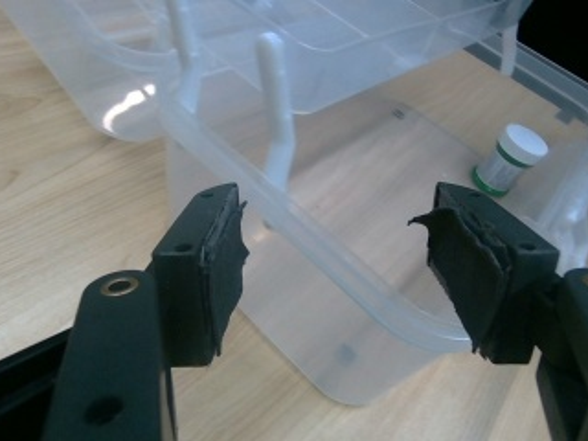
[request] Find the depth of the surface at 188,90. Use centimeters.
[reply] 18.2 cm
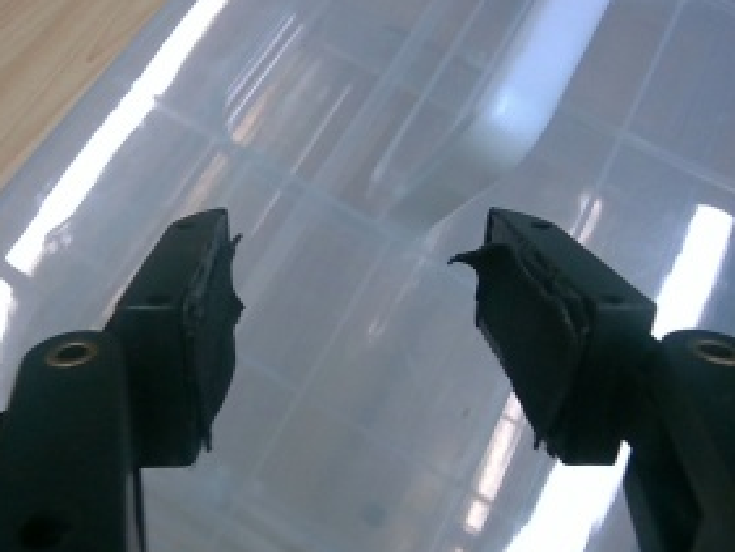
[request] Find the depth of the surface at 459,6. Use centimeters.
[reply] 39.8 cm
